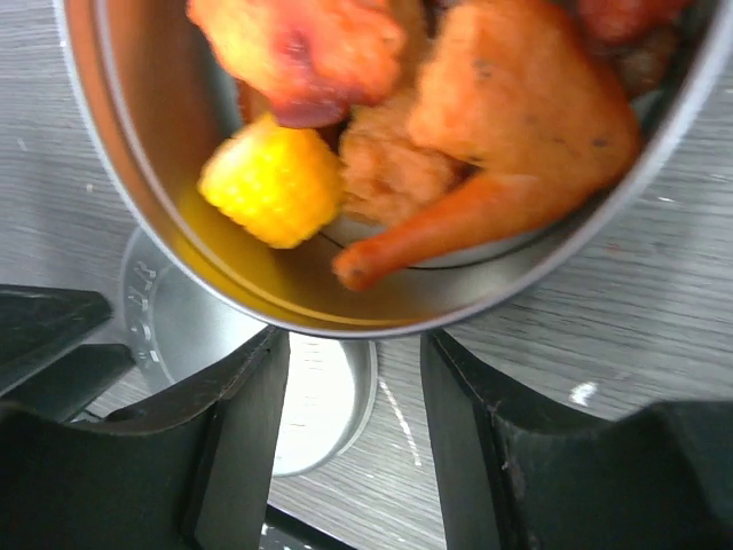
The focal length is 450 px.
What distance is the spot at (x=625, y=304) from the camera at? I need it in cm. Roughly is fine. around 13 centimetres
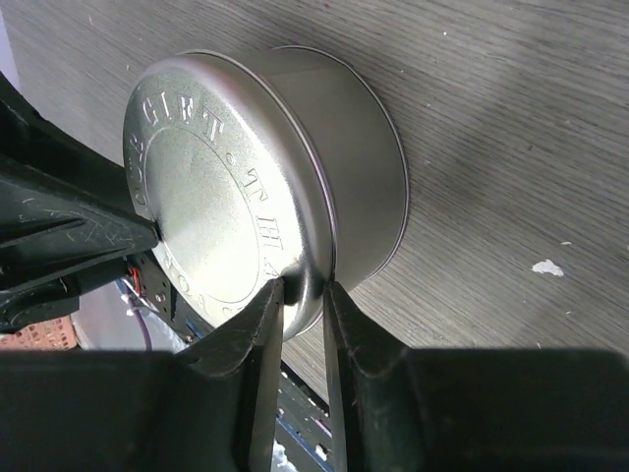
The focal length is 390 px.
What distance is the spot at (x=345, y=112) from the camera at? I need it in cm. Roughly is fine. around 15 centimetres
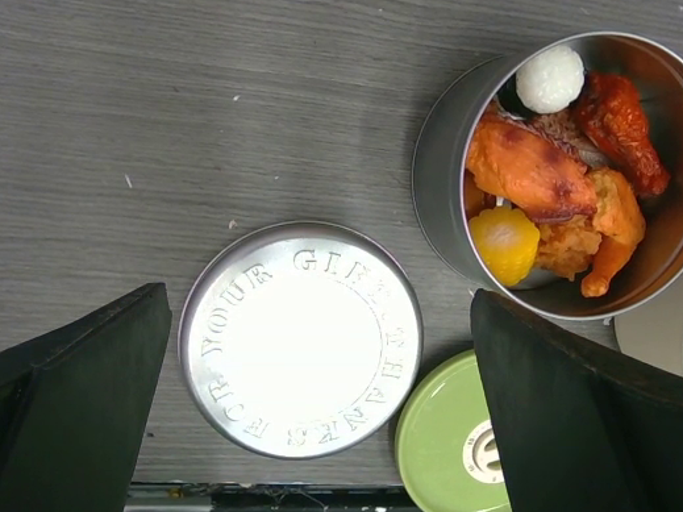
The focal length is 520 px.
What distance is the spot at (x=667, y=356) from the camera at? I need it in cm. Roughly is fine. around 28 centimetres
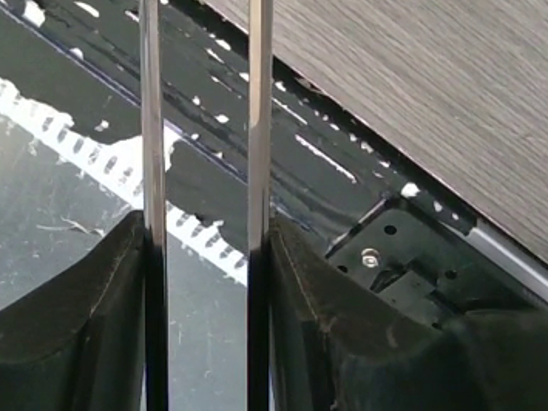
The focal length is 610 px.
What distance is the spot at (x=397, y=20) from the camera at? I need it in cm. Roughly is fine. around 26 centimetres
